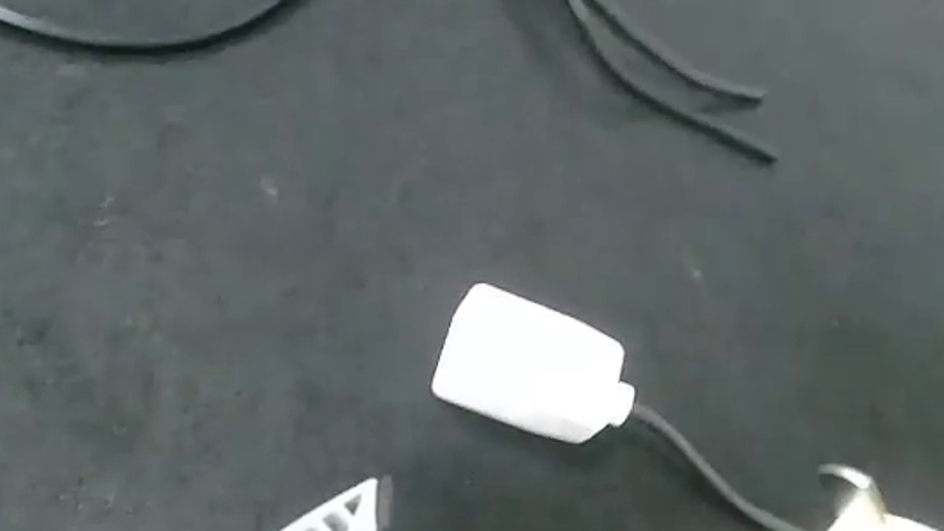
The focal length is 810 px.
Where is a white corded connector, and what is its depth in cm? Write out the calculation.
Position in the image: (522, 362)
Edges: (448, 335), (631, 404)
Size in pixels = √((631 - 448)² + (404 - 335)²) = 196 px
True size ≈ 5.7 cm
Depth = focal length · true size / size in pixels = 810 · 5.7 / 196 = 23.6 cm
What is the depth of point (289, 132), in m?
0.24
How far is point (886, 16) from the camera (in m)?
0.34
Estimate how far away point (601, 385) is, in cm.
22.6
